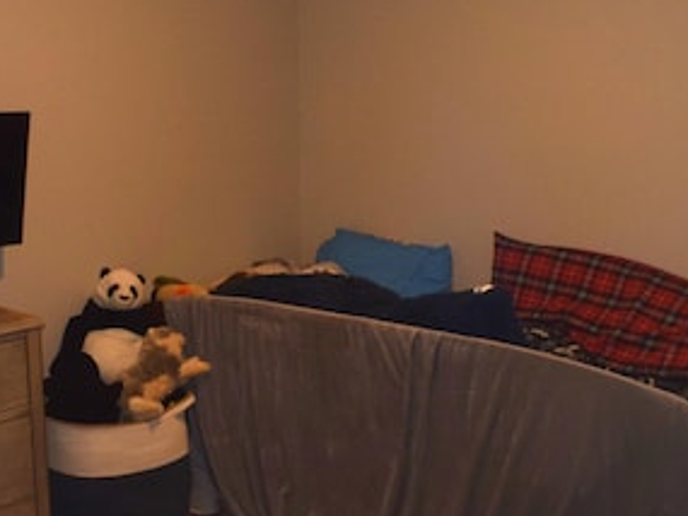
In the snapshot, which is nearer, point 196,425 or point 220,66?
point 196,425

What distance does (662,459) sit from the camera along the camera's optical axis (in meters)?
2.57

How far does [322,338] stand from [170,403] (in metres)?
0.63

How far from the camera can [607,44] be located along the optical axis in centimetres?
384

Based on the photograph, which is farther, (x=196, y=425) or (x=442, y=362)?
(x=196, y=425)

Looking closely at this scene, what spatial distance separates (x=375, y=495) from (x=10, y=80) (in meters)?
1.90

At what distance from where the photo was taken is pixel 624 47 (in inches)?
150

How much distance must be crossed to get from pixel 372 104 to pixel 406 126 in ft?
0.69

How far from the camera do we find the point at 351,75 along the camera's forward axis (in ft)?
15.0

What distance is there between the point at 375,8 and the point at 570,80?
99cm

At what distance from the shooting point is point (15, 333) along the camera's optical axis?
2893mm

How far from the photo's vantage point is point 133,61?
12.8ft

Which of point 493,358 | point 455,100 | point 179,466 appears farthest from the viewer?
point 455,100

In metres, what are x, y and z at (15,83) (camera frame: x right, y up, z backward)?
(-1.17, 0.62, -3.49)

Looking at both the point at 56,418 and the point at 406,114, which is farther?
the point at 406,114

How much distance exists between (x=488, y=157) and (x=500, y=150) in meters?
0.06

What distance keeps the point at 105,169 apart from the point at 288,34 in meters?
1.28

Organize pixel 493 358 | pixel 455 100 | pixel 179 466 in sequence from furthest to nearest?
1. pixel 455 100
2. pixel 179 466
3. pixel 493 358

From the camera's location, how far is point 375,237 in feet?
14.9

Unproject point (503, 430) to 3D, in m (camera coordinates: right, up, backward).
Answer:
(0.45, -0.49, -2.88)

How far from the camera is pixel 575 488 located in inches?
108

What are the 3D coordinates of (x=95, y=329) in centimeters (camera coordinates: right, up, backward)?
(-91, -26, -359)

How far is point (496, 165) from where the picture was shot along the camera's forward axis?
13.7 ft
